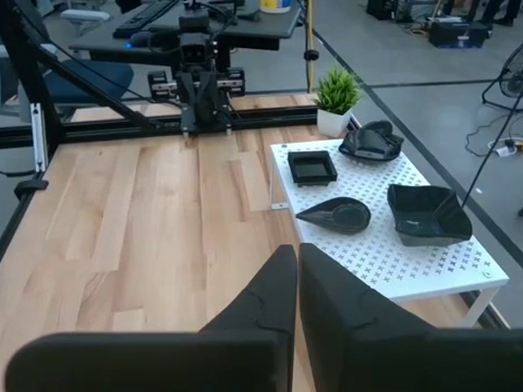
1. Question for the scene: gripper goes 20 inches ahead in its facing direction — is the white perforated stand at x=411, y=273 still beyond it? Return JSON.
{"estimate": false}
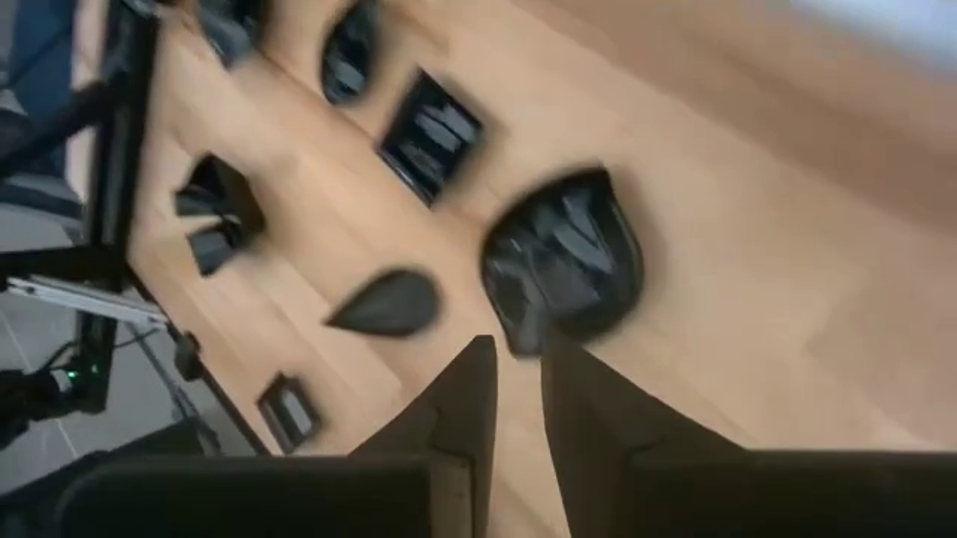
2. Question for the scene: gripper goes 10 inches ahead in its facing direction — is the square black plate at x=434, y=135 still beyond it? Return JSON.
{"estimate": false}
